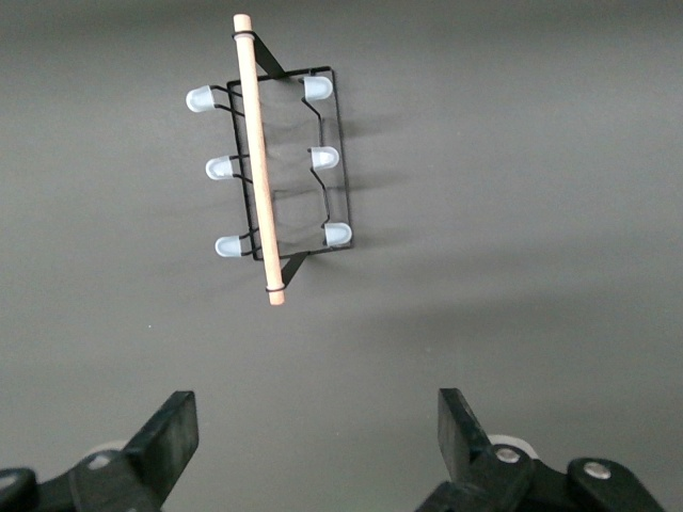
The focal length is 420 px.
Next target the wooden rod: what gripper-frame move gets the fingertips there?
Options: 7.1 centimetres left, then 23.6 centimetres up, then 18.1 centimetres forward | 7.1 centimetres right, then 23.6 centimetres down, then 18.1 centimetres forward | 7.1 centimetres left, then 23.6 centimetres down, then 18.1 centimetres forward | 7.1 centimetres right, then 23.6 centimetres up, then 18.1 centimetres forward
7.1 centimetres left, then 23.6 centimetres up, then 18.1 centimetres forward
